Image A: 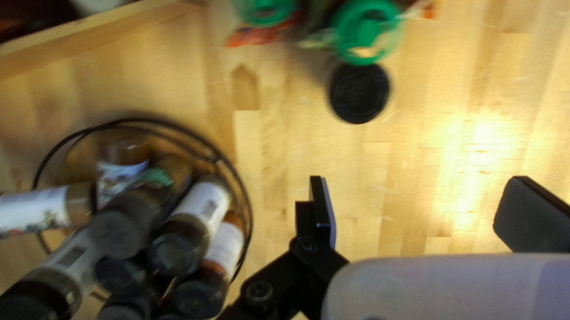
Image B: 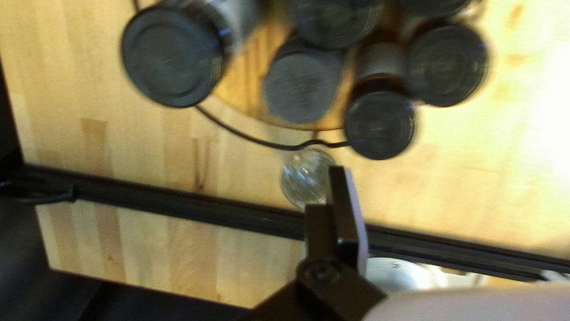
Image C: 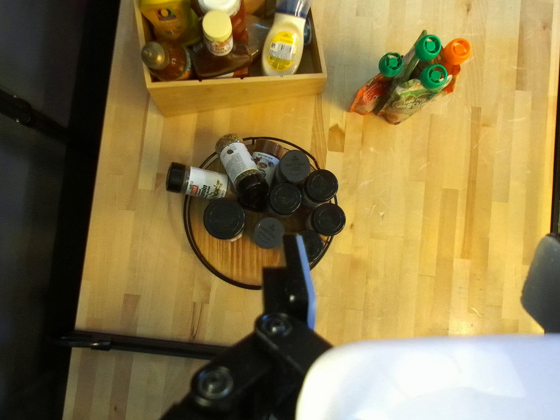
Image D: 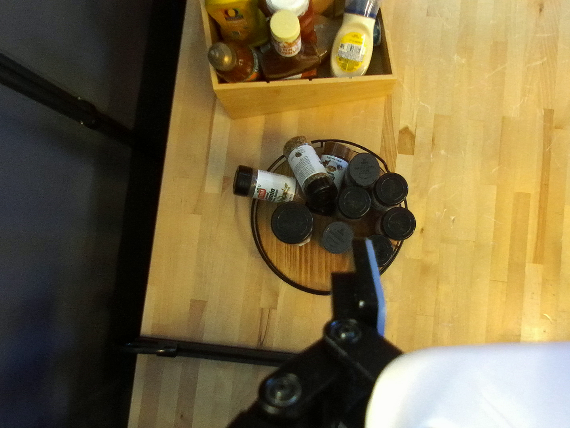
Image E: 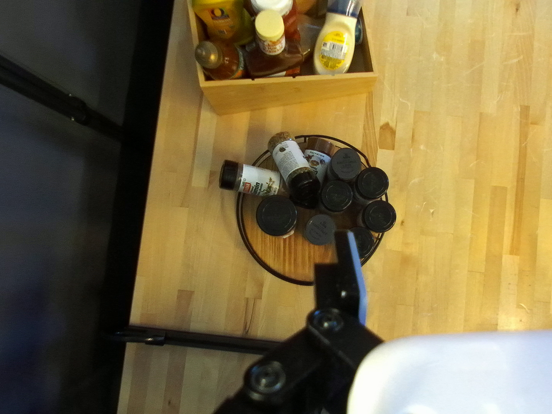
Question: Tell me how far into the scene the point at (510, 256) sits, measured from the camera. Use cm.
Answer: approximately 65.0cm

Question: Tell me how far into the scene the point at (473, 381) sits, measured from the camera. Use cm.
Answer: approximately 6.8cm

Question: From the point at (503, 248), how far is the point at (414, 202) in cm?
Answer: approximately 16.8cm

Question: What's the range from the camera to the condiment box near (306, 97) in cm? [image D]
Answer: approximately 65.0cm

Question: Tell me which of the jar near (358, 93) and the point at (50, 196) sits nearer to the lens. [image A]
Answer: the jar near (358, 93)

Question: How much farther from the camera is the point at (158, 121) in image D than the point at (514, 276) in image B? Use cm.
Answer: 51.9cm

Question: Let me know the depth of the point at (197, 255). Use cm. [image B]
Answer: approximately 53.2cm

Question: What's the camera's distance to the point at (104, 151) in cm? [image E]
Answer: approximately 84.2cm

